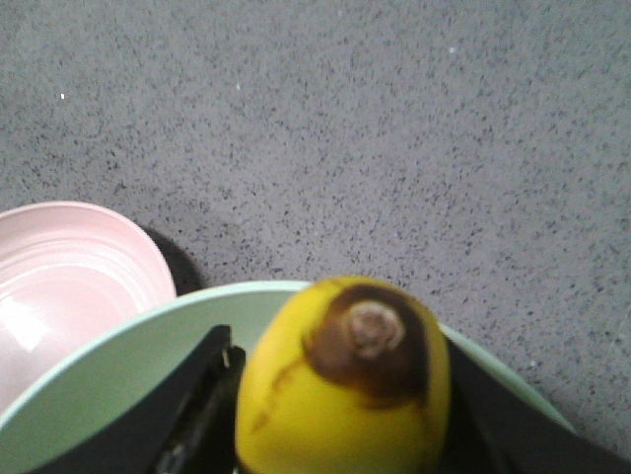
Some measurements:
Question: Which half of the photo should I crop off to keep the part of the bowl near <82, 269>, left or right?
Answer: right

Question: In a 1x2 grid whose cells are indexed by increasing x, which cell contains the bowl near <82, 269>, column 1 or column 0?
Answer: column 0

